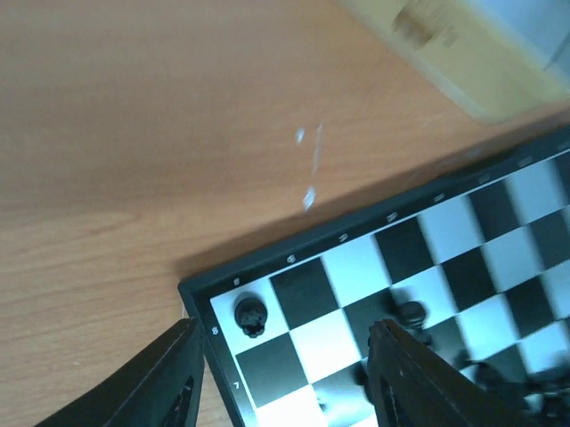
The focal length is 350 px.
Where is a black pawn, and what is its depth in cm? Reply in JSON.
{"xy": [250, 310], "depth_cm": 18.1}
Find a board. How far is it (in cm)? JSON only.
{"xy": [472, 245], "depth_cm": 20.7}
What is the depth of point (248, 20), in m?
0.211
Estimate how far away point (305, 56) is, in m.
0.215
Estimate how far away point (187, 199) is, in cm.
20.1
